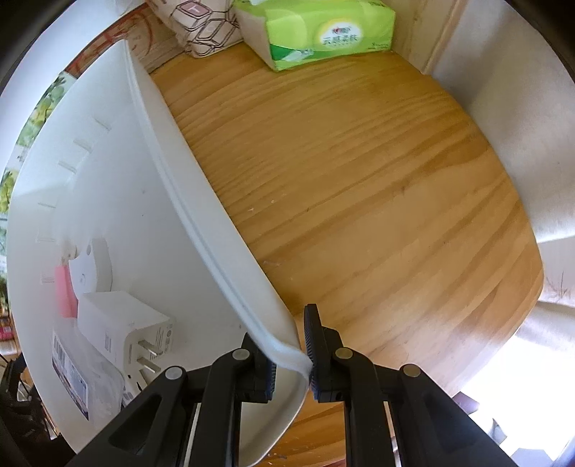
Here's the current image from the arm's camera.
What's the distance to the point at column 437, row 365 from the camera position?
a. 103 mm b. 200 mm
a
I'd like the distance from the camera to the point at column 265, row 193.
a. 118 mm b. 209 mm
a
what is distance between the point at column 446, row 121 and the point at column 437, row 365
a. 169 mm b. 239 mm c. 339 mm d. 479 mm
a
